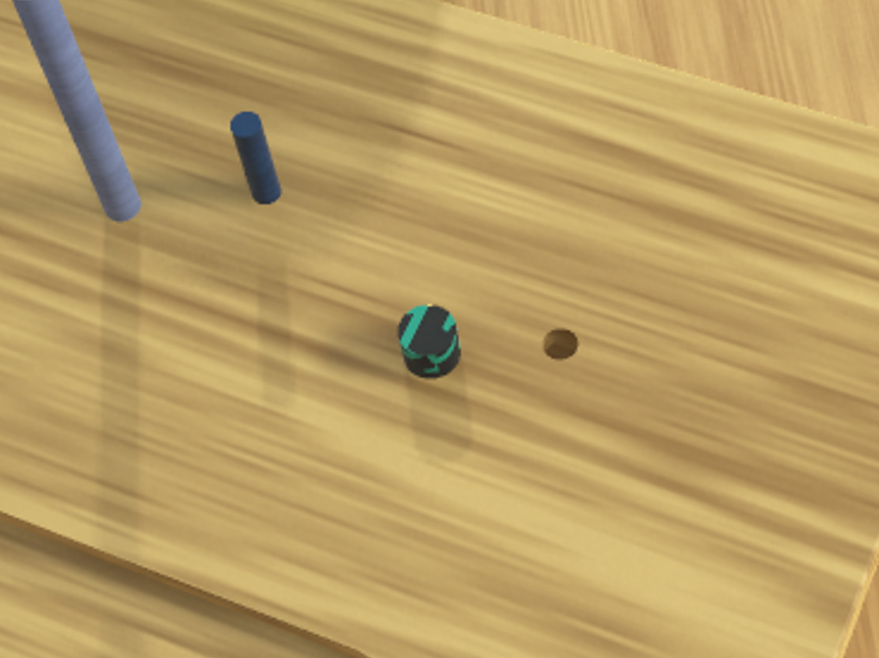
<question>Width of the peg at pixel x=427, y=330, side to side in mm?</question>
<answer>9</answer>
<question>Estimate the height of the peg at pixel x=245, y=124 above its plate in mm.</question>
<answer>18</answer>
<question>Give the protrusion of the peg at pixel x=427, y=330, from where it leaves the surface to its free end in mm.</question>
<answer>7</answer>
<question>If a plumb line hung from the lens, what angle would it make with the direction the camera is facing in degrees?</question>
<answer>30</answer>
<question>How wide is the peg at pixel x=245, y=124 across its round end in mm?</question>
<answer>5</answer>
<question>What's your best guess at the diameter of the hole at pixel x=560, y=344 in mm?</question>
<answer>5</answer>
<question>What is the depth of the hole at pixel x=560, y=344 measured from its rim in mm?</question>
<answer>4</answer>
